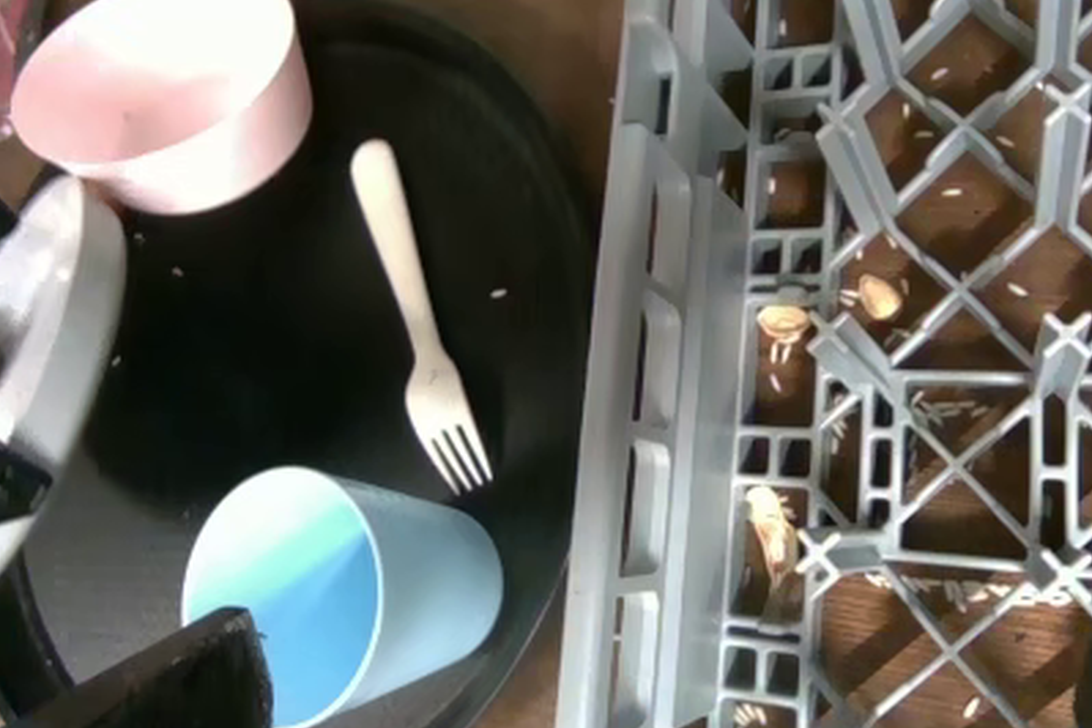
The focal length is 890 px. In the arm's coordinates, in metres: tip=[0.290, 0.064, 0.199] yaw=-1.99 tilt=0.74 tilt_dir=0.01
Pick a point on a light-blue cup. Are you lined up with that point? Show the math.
Light-blue cup: pixel (294, 546)
Going straight down, the gripper lands at: (885, 587)
Error right in the picture ≈ -0.183 m
Error up in the picture ≈ 0.011 m
Picture right, in the arm's axes = (cos(yaw), sin(yaw)) = (cos(-1.99), sin(-1.99)) = (-0.407, -0.913)
Picture up, in the arm's axes = (-sin(yaw), cos(yaw)) = (0.913, -0.407)
Move = error right × picture right + error up × picture up = -0.183 × (-0.407, -0.913) + 0.011 × (0.913, -0.407) = (0.085, 0.163) m
Target = tip + move = (0.290, 0.064) + (0.085, 0.163) = (0.375, 0.227) m
Length of the move = √(0.085² + 0.163²) = 0.184 m
Lined up (within 0.02 m)? 0.184 ≥ 0.02, so no
